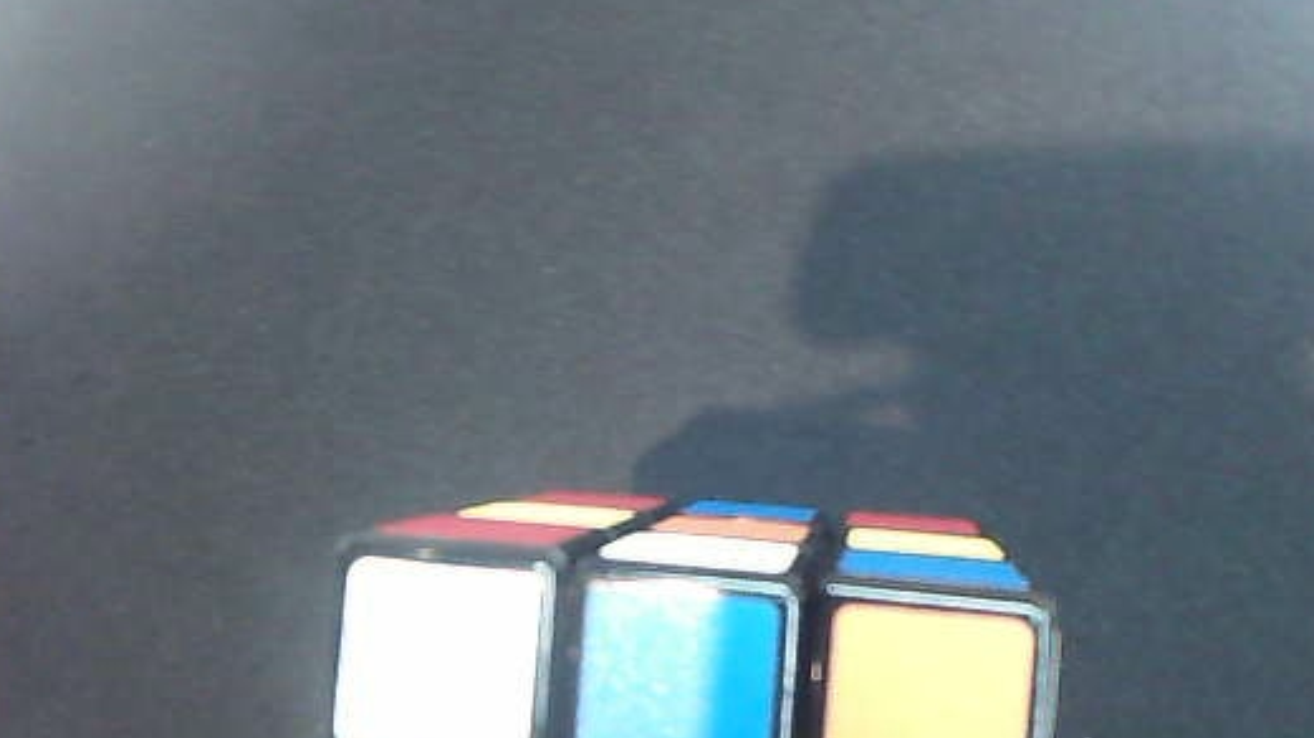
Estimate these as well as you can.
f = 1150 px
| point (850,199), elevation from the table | 0 centimeters |
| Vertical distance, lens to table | 17 centimeters |
